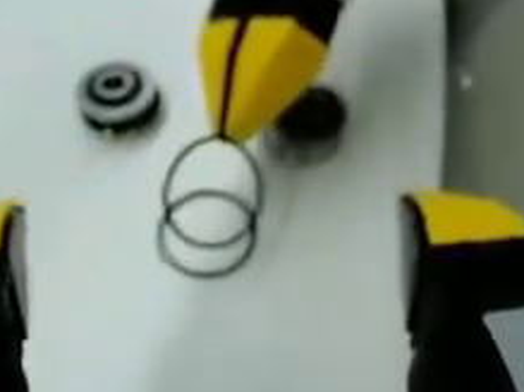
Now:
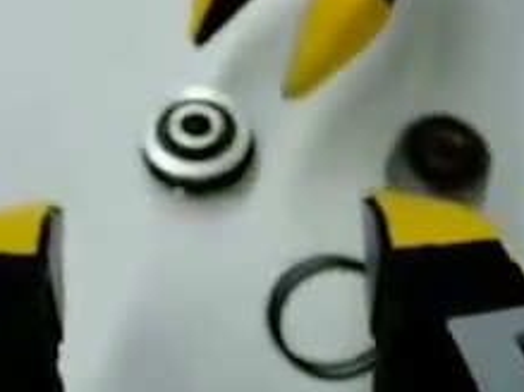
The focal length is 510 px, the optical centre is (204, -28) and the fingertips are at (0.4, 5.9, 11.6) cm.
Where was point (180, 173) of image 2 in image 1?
[105, 118]
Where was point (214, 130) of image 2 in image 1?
[126, 85]
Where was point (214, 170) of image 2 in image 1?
[128, 114]
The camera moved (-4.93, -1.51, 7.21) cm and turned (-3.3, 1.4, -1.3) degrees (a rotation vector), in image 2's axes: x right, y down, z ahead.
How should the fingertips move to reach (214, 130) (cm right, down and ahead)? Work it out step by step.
Match in image 1: (126, 85)
Lens distortion: small
Without the rotation = (126, 85) rotated by (3.3, -1.4, 1.3) degrees = (112, 53)
Shift in x = 112 - 214 = -102 px
Pixels from centre = 112 - 204 = -92 px
Depth = (focal length * move right - pixels from centre * move ahead) / shift = (510 * (-4.93) - (-92) * 7.21) / (-102) = (-2514.3 - (-663.32)) / (-102) = -1850.98 / (-102) = 18.1 cm
Right of the camera ≈ 0.4 cm
Down from the camera ≈ 5.8 cm
Offset = (right, down, depth) - fingertips = (0.4, 5.8, 18.1) - (0.4, 5.9, 11.6) = (0.0, -0.1, 6.5) cm
Would closing now pinch that exact spot? no
